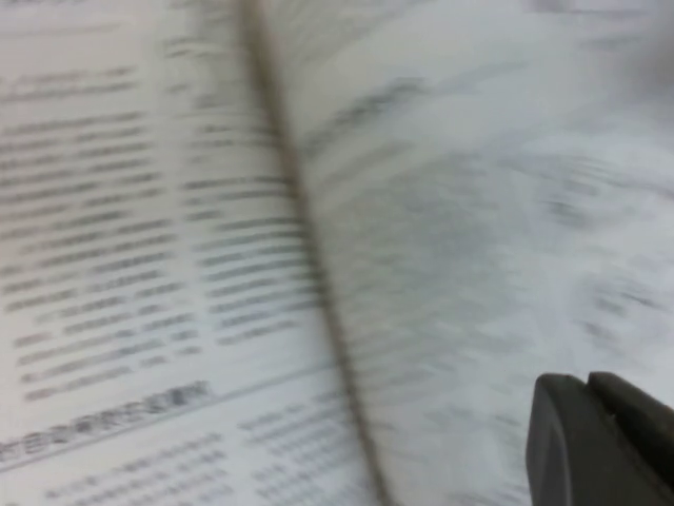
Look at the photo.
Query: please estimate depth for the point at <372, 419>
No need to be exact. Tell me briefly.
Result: Looks like 0.22 m.
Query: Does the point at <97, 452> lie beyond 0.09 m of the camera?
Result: Yes
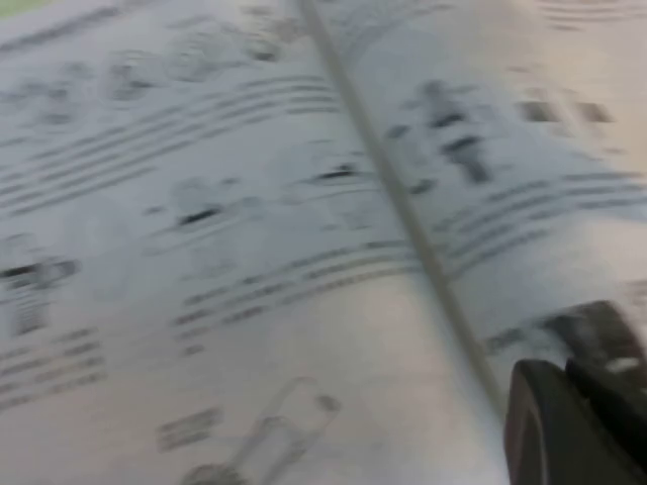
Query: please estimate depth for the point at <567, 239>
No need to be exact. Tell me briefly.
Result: Looks like 0.19 m.
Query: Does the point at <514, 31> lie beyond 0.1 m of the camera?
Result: Yes
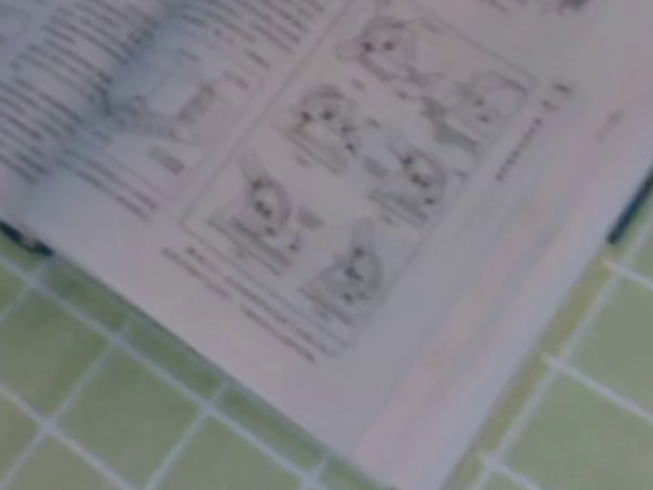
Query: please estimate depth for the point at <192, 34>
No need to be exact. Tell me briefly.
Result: Looks like 0.40 m.
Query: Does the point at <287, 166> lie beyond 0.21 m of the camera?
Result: Yes
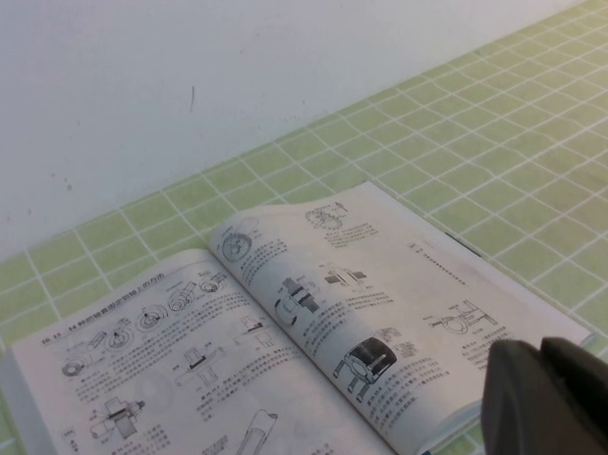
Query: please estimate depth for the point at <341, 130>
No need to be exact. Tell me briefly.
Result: Looks like 0.71 m.
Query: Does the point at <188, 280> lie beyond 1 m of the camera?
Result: No
